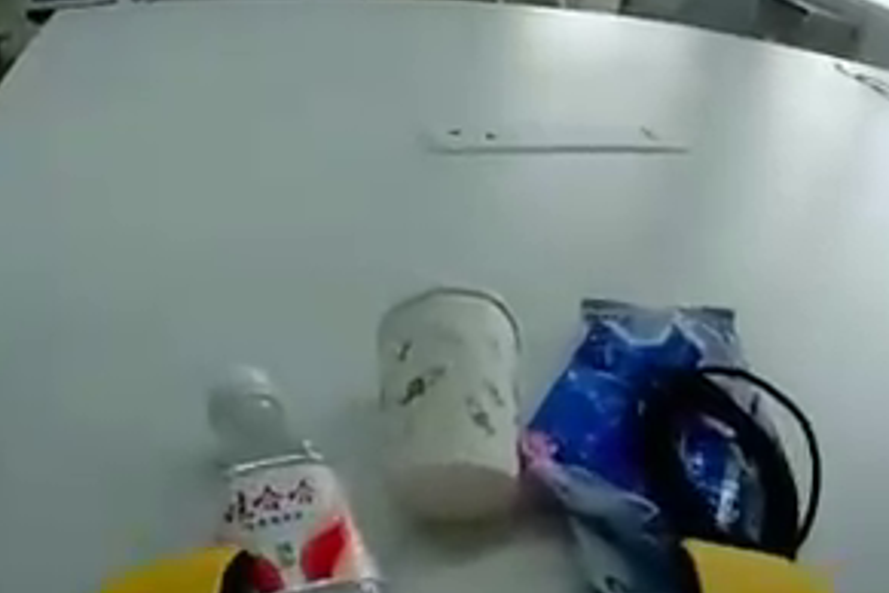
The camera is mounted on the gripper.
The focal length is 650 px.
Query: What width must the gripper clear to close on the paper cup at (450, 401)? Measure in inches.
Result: about 2.2 in
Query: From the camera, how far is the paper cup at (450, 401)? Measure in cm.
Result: about 24.2 cm
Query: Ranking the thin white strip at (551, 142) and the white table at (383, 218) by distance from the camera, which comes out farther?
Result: the thin white strip
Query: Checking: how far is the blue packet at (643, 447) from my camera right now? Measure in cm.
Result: about 25.3 cm
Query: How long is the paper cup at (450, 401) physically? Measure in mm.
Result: about 99 mm
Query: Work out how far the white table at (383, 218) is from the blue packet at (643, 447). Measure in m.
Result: about 0.263 m
